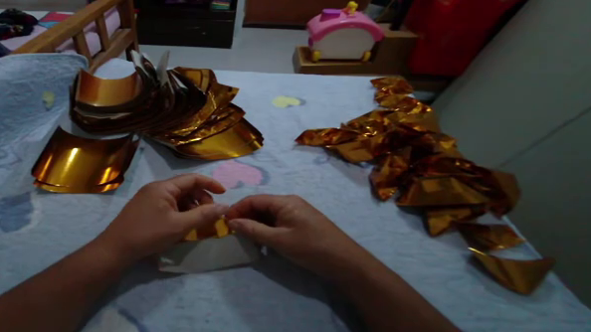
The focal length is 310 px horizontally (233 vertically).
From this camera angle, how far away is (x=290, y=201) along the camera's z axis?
1.063 ft

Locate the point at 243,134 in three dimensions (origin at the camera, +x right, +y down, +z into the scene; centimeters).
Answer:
(-7.1, -5.8, 44.5)

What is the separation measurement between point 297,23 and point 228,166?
2.295 meters

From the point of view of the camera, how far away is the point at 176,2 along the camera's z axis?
1.591 metres

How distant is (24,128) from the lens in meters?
0.443

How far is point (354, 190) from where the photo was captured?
459 mm

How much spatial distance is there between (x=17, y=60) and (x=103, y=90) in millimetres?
203

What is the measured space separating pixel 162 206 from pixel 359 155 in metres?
0.299

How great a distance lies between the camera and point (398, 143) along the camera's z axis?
1.604ft

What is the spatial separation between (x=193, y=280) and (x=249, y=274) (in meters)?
0.056

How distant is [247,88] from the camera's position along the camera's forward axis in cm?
60.8

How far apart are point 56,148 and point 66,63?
1.158 ft

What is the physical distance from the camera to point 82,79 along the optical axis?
38.6 centimetres

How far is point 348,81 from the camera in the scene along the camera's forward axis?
672 mm

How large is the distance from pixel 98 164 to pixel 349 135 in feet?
1.179

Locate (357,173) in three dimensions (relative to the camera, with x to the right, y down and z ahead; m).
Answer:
(0.077, 0.011, 0.482)

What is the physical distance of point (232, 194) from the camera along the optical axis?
15.83 inches

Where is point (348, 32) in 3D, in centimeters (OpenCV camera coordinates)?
(18.7, -62.0, 110.4)
